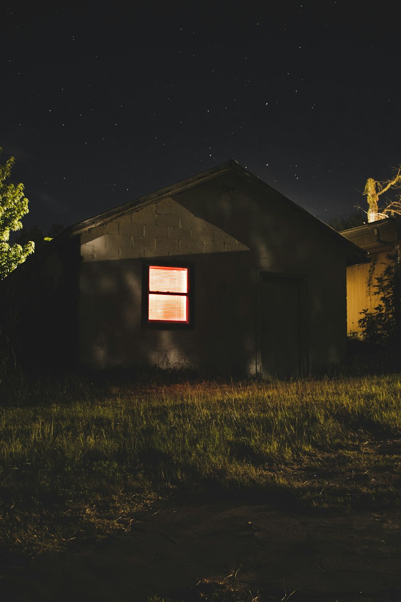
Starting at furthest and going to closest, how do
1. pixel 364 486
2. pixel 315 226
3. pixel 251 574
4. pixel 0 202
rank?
pixel 0 202
pixel 315 226
pixel 364 486
pixel 251 574

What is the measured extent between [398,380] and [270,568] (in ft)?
30.3

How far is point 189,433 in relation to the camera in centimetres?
755

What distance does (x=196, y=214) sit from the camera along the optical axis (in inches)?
578

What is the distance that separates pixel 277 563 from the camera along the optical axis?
12.9 feet

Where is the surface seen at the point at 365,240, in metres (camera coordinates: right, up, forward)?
(5.14, 1.87, 19.12)

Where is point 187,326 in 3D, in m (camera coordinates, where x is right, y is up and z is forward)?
(-0.30, -0.59, 14.32)

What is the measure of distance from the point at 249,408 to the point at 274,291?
664cm

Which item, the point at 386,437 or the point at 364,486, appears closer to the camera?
the point at 364,486

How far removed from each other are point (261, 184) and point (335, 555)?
12231mm

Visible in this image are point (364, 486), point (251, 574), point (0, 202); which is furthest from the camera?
point (0, 202)

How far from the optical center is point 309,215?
51.6ft

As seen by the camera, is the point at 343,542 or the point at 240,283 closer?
the point at 343,542

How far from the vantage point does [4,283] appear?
17.8 metres

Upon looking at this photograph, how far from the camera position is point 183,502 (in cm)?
529

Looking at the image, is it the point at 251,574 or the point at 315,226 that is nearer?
the point at 251,574

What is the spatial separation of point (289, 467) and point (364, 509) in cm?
127

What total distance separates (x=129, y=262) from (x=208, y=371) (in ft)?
10.2

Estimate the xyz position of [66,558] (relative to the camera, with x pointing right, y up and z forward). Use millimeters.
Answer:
(-877, -1685, 4084)

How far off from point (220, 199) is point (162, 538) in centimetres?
1139

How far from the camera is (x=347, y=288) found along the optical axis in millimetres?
19567

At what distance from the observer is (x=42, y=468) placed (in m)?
6.19

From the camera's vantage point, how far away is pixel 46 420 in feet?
28.9
